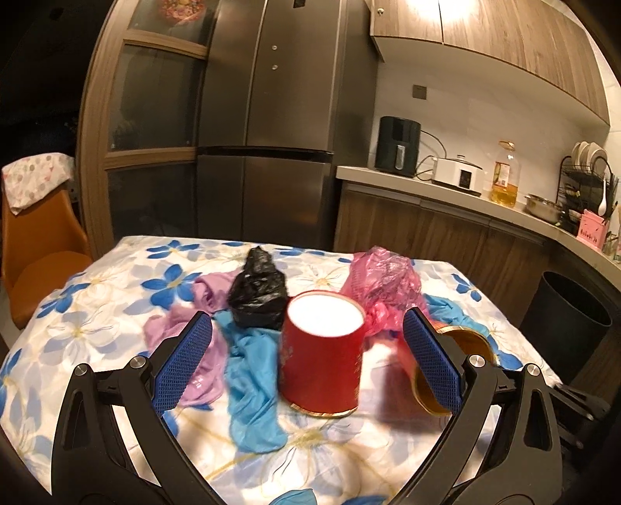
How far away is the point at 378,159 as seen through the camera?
3.708 feet

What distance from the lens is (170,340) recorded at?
80mm

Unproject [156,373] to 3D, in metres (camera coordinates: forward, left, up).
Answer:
(0.061, 0.053, -0.044)

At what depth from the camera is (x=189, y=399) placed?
0.443ft

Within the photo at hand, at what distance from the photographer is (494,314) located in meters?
0.314

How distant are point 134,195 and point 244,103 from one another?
658mm

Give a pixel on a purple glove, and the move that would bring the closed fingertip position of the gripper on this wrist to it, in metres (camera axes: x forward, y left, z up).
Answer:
(206, 295), offset (0.114, 0.114, -0.020)

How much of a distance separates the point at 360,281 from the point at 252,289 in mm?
113

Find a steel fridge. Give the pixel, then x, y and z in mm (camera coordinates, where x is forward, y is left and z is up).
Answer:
(272, 136), at (839, 139, 428)

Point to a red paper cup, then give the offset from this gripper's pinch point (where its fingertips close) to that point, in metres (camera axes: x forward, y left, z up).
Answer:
[322, 357], offset (0.001, -0.009, -0.032)

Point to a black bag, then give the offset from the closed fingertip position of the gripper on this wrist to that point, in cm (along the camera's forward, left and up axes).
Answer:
[258, 295], offset (6.9, 4.3, -0.7)

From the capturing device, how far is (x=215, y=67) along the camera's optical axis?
33.58 inches

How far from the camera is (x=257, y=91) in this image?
0.802 meters

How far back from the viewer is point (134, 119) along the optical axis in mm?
743

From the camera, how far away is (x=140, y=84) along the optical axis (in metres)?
0.684

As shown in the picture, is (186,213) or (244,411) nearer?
(244,411)

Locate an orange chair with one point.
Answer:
(39, 249)

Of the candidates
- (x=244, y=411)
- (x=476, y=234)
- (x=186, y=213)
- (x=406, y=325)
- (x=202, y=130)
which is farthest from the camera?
(x=186, y=213)

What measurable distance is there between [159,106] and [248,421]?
4.237 ft

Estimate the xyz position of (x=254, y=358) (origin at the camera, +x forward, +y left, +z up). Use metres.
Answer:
(0.162, 0.041, -0.085)

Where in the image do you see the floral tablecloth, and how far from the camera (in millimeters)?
(117, 295), 229 millimeters

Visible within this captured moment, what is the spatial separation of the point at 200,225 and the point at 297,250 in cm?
92.6

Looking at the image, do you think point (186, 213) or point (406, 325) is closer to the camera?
point (406, 325)
